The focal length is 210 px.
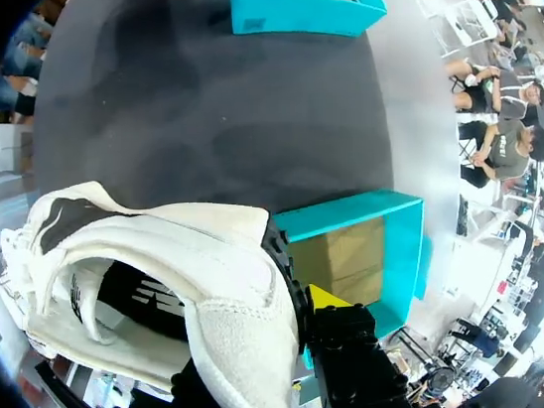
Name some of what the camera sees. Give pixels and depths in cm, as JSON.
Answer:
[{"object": "white shoe", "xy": [158, 264], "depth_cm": 6.5}, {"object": "open teal shoebox", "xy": [355, 214], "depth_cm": 33.1}, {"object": "dark table", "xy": [207, 114], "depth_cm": 36.8}]

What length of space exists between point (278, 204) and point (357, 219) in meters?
0.172

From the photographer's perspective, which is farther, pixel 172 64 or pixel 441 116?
pixel 441 116

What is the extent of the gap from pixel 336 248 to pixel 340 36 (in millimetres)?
531

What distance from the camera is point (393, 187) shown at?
1.561 ft

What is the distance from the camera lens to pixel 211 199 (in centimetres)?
40.2

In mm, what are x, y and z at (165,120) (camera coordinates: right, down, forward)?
(-215, -165, 354)

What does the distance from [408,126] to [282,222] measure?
0.433m

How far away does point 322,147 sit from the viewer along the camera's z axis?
0.422m

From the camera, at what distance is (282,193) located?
42.7 cm

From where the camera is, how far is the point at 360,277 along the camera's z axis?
1.676ft

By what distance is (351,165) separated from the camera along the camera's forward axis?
0.442m

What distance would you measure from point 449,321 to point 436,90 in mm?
4054

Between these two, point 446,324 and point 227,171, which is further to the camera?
point 446,324

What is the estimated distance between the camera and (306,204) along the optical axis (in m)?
0.442

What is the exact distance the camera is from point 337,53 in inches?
14.89

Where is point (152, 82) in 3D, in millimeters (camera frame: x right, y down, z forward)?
(-254, -250, 328)

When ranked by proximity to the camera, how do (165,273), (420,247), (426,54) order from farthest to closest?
(426,54), (420,247), (165,273)
